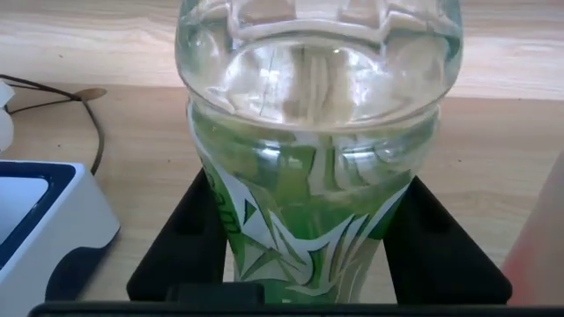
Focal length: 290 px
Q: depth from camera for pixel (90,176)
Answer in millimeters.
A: 194 millimeters
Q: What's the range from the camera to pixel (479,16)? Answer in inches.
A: 14.7 inches
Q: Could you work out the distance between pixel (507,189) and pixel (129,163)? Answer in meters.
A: 0.389 meters
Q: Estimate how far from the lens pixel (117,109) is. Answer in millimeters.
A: 413 millimeters
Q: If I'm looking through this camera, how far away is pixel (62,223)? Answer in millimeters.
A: 170 millimeters
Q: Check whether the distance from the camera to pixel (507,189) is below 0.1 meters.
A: no
